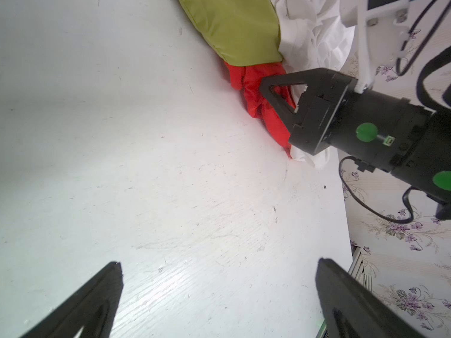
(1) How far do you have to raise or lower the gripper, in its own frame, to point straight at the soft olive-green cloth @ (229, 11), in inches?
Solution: 4.7 up
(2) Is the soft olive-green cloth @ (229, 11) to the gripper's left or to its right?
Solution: right
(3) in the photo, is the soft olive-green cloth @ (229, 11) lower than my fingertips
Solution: no
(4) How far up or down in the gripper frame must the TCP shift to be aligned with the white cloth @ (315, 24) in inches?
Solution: 4.5 up
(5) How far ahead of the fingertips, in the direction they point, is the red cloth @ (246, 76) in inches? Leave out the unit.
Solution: 7.8
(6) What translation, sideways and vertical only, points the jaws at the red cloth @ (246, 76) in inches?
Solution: 1.3 to the right, 2.4 up
